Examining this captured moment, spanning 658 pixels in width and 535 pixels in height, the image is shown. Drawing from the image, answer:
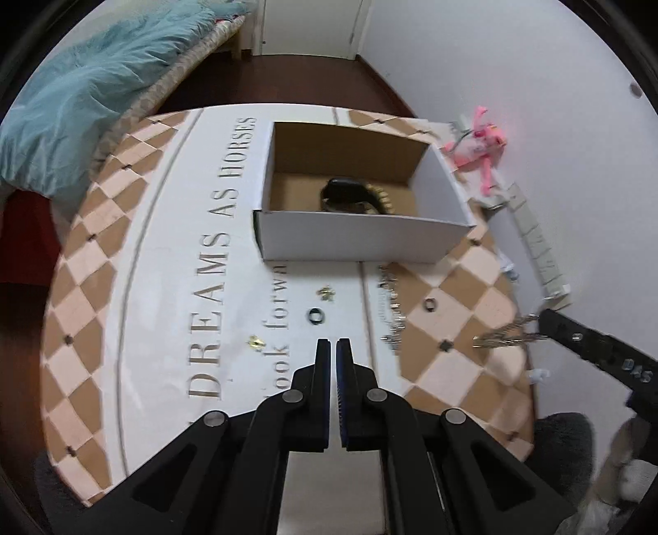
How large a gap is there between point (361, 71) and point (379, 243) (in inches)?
85.89

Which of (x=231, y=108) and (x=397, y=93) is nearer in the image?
(x=231, y=108)

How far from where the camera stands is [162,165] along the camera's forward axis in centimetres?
25.0

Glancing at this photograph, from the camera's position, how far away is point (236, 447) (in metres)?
0.06

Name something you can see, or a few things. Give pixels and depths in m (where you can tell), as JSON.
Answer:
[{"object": "thick silver chain", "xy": [506, 333]}, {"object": "teal duvet", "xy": [82, 95]}, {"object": "charm bracelet", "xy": [393, 313]}, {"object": "open white cardboard box", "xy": [362, 239], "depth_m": 0.199}]

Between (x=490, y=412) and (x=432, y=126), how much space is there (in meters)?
1.02

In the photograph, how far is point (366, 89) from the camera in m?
1.37

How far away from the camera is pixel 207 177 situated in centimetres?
25.1

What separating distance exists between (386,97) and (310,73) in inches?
22.95

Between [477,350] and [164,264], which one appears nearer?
[164,264]

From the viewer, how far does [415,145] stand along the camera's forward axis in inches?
9.53

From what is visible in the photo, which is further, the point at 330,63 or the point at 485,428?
the point at 330,63

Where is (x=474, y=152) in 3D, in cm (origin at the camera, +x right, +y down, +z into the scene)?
(50.2, -44.4, 69.5)

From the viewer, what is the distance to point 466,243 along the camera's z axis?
277 mm

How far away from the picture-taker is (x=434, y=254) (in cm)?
23.3

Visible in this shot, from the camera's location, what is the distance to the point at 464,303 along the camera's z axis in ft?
0.79

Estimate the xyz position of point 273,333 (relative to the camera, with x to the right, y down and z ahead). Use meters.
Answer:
(-0.046, 0.043, 0.196)

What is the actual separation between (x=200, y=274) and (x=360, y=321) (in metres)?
0.15
